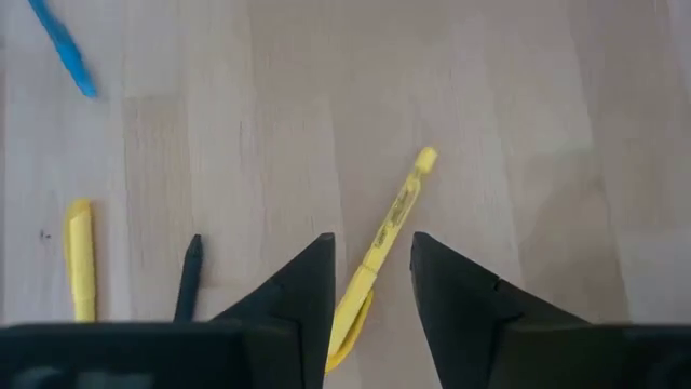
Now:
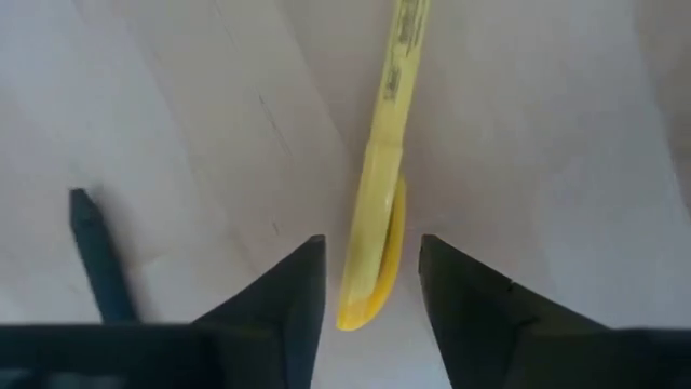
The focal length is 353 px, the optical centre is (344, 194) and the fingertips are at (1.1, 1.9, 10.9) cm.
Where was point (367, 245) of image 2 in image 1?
[340, 323]
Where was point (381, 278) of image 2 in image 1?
[342, 347]
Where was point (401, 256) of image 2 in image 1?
[357, 336]
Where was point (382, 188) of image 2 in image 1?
[358, 294]
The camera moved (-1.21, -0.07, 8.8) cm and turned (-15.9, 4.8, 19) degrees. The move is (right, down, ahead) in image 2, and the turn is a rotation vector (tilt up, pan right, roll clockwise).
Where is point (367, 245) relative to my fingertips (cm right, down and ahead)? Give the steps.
Match in image 1: (340, 323)
Lens distortion: small
Without the rotation = (340, 323) rotated by (15.9, -4.8, -19) degrees = (336, 221)
Disparity in x = 336 − 367 = -31 px
Pixels from centre = 336 − 344 = -8 px
Depth = (focal length × move right − pixels from centre × move ahead) ÷ disparity = (353 × (-1.21) − (-8) × 8.8) ÷ (-31) = (-427.13 − (-70.4)) ÷ (-31) = -356.73 ÷ (-31) = 11.5 cm
Right of the camera = (x − centre x) × depth ÷ focal length = (367 − 344) × 11.5 ÷ 353 = 0.7 cm
Down from the camera = (y − centre y) × depth ÷ focal length = (245 − 194) × 11.5 ÷ 353 = 1.7 cm
From the fingertips = (right, down, depth) − fingertips = (0.7, 1.7, 11.5) − (1.1, 1.9, 10.9) = (-0.4, -0.2, 0.6) cm
Is that point where the fingertips would close? maybe
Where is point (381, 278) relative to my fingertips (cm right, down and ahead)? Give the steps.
Match in image 1: (342, 347)
Lens distortion: small
Without the rotation = (342, 347) rotated by (15.9, -4.8, -19) degrees = (345, 240)
Disparity in y = 240 − 278 = -38 px
Pixels from centre = 240 − 194 = 46 px
Depth = (focal length × move down − pixels from centre × move ahead) ÷ disparity = (353 × (-0.07) − 46 × 8.8) ÷ (-38) = (-24.71 − 404.8) ÷ (-38) = -429.51 ÷ (-38) = 11.3 cm
Right of the camera = (x − centre x) × depth ÷ focal length = (381 − 344) × 11.3 ÷ 353 = 1.2 cm
Down from the camera = (y − centre y) × depth ÷ focal length = (278 − 194) × 11.3 ÷ 353 = 2.7 cm
From the fingertips = (right, down, depth) − fingertips = (1.2, 2.7, 11.3) − (1.1, 1.9, 10.9) = (0.1, 0.8, 0.4) cm
Is that point where the fingertips would close? yes
